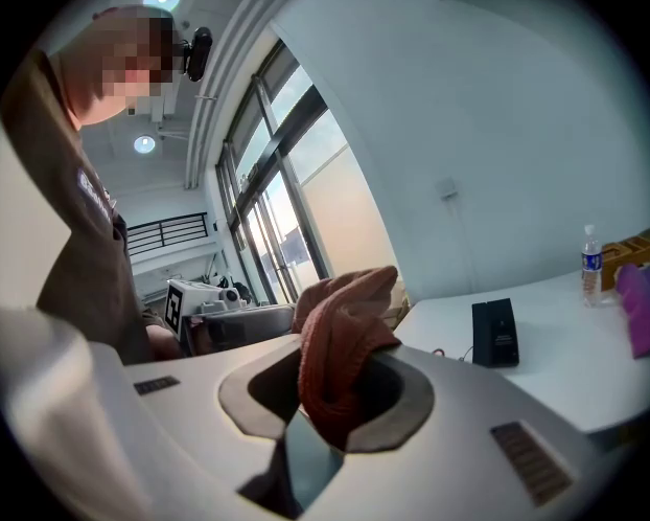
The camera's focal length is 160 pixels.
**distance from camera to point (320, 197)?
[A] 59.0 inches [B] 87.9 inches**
A

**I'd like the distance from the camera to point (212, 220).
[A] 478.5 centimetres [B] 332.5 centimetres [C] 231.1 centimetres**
B

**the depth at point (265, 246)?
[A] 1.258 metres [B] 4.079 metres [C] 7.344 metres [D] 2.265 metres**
D

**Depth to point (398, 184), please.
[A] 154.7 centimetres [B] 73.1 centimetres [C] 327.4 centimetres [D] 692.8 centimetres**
B

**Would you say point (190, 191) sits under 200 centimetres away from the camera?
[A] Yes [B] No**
B

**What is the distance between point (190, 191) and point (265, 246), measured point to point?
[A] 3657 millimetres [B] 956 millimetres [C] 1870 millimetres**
A

